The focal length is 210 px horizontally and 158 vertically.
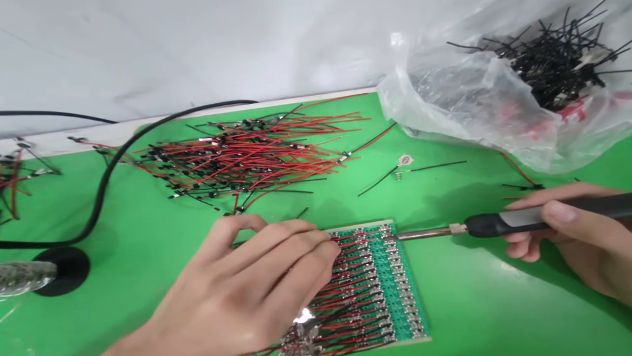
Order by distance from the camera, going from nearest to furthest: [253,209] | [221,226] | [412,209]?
[221,226] < [412,209] < [253,209]

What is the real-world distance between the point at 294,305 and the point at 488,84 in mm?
232

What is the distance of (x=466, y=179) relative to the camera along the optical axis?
18.8 centimetres

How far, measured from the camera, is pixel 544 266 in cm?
14.7

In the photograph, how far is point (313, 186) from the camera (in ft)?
0.693

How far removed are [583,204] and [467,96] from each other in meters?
0.126

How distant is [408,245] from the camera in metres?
0.175

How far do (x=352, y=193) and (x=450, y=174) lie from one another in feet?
0.321

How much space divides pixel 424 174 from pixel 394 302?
0.153 meters

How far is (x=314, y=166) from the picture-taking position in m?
0.213

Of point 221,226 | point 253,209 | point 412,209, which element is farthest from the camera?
point 253,209

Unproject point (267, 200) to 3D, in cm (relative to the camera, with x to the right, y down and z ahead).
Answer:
(-4.6, 3.1, 21.4)

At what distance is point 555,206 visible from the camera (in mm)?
106

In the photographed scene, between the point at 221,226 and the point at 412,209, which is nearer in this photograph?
the point at 221,226

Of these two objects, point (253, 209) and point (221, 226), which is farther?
point (253, 209)

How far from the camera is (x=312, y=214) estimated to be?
20.0 cm

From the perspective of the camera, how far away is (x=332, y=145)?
0.224 meters

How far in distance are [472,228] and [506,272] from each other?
80 millimetres

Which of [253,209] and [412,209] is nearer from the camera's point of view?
[412,209]

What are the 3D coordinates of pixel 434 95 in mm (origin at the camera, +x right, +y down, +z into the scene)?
(96, -88, 174)

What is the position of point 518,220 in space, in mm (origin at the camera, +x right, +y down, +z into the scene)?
(133, 37, 121)

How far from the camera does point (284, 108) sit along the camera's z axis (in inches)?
9.61

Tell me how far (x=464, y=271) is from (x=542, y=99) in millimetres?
222
